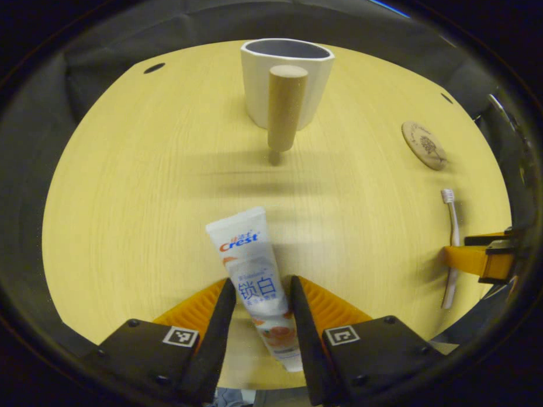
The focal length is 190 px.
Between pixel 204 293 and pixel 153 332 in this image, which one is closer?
pixel 153 332

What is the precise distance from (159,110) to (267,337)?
13.22 inches

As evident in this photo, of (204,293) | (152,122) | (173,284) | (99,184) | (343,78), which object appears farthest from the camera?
(343,78)

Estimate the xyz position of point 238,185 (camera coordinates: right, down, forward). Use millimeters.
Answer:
(-31, -19, 176)

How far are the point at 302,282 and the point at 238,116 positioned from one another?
0.701 ft

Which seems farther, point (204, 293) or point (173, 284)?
point (173, 284)

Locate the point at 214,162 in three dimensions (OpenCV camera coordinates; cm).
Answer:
(-5.9, -4.9, 18.3)

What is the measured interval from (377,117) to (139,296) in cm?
39.5

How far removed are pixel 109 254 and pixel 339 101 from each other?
372 millimetres

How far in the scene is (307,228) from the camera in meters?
0.167

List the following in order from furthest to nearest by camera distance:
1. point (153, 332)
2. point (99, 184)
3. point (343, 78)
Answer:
point (343, 78) → point (99, 184) → point (153, 332)

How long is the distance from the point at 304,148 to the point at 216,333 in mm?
199

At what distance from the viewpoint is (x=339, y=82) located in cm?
24.0

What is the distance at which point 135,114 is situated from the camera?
0.681 feet

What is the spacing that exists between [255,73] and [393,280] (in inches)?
10.67

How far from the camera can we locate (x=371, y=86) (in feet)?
0.805

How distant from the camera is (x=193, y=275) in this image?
146mm

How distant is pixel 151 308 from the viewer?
0.130 m

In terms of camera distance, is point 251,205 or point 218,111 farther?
point 218,111

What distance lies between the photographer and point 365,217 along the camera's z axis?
0.569ft

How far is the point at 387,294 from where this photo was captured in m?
0.150

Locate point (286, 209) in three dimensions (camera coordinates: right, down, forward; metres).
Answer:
(0.014, 0.006, 0.172)

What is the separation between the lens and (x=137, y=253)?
0.483 feet
